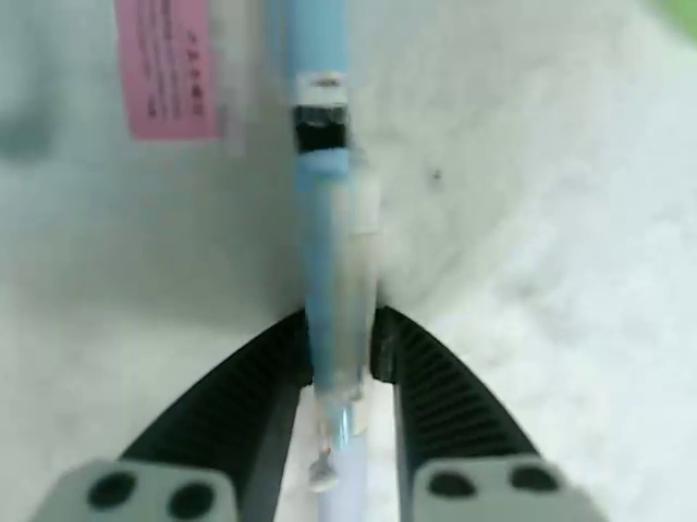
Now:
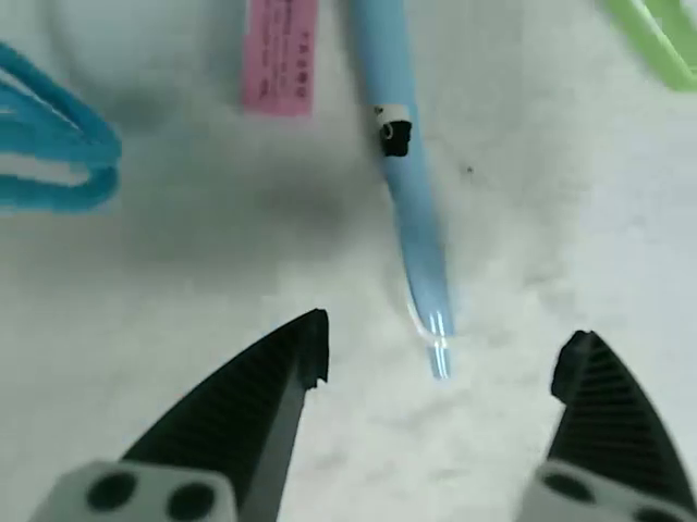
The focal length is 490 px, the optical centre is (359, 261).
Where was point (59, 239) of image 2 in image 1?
out of view
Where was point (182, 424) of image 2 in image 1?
on the gripper
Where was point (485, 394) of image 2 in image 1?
hidden
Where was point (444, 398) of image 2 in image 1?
hidden
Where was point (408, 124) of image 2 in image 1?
moved
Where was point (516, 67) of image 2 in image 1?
out of view
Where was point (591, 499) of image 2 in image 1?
on the gripper
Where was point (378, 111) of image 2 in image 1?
moved
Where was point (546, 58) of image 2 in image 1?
out of view
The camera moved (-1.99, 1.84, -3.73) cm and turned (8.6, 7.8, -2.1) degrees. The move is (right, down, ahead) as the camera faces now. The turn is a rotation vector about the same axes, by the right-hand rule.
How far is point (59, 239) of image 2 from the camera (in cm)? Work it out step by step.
Same point in image 1: out of view, so can't triangulate
Depth: about 12.6 cm
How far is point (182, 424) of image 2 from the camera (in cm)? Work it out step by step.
Same point in image 1: it moves with the camera, so can't triangulate
Depth: about 9.0 cm
